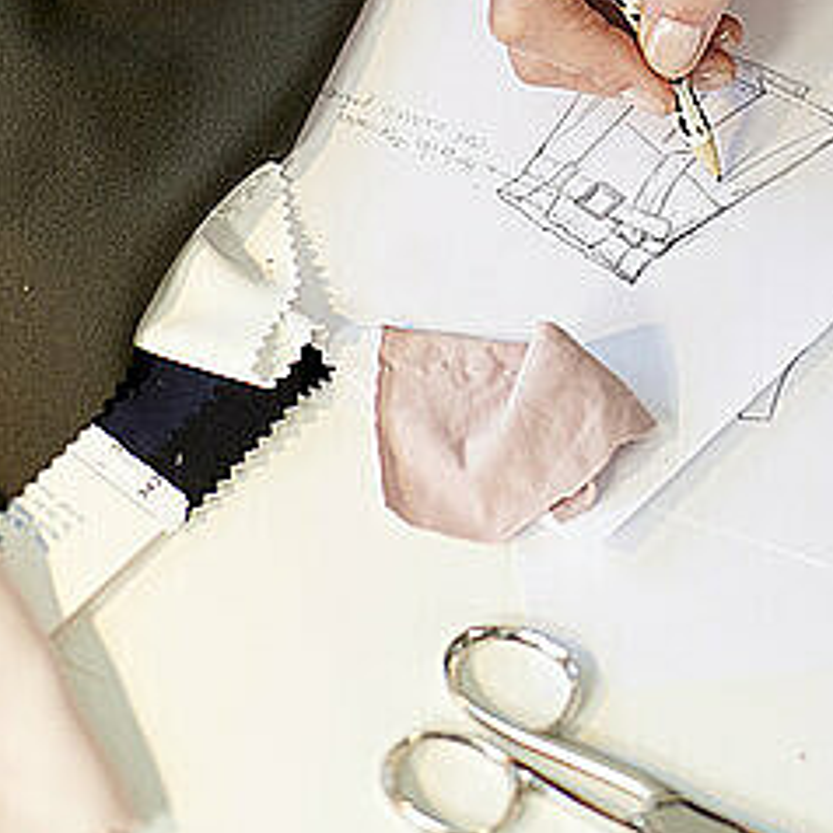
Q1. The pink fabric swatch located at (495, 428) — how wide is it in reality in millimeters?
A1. 75

